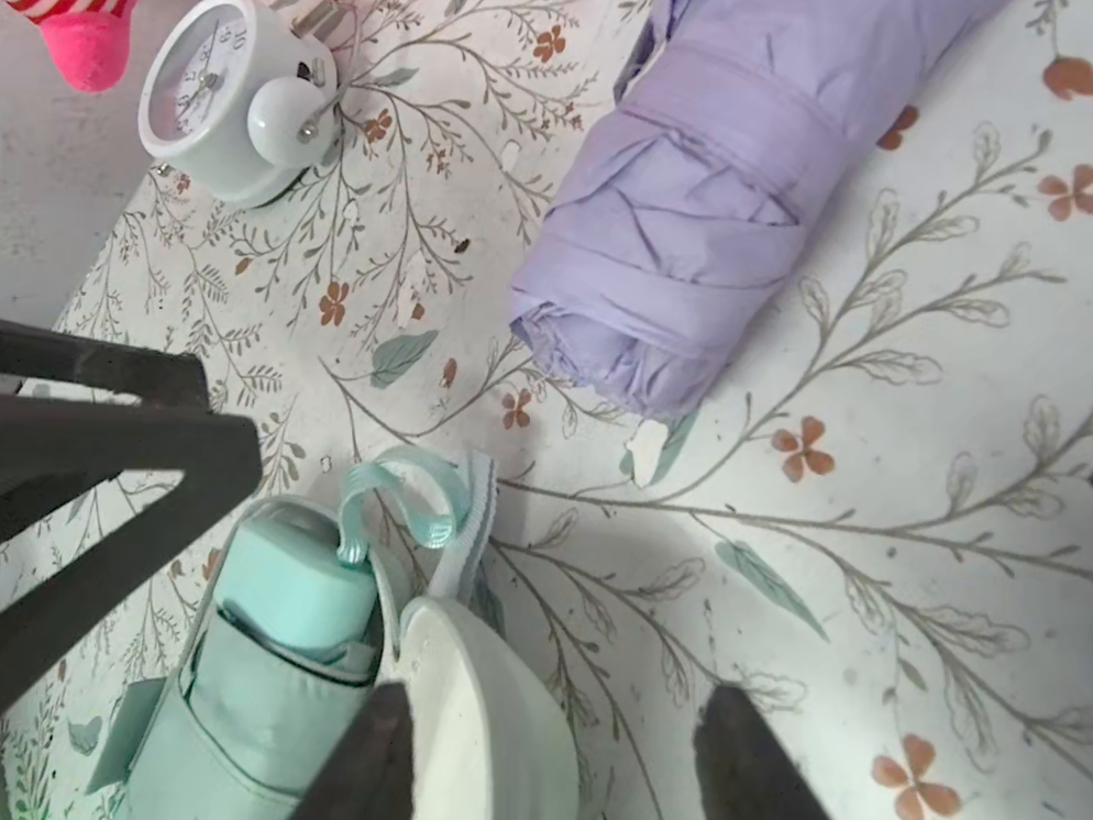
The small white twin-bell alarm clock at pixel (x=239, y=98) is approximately 7.5 centimetres in width.
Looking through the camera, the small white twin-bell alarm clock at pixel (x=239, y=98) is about 31.0 centimetres away.
